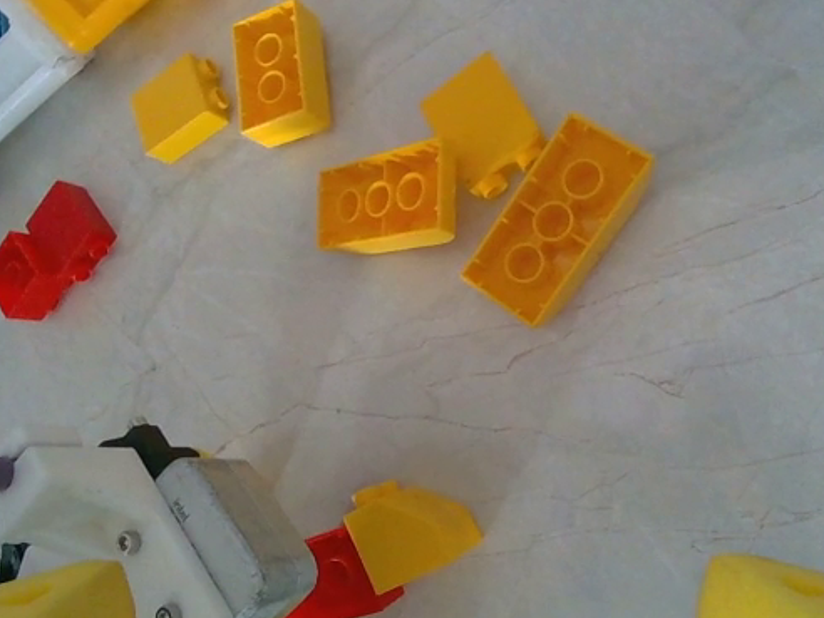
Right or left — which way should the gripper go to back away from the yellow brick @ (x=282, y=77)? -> Right
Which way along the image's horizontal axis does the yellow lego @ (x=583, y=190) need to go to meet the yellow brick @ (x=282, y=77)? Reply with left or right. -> Left
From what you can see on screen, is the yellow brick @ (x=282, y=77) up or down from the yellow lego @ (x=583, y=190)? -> Up
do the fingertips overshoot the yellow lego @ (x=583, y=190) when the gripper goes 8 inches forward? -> Yes
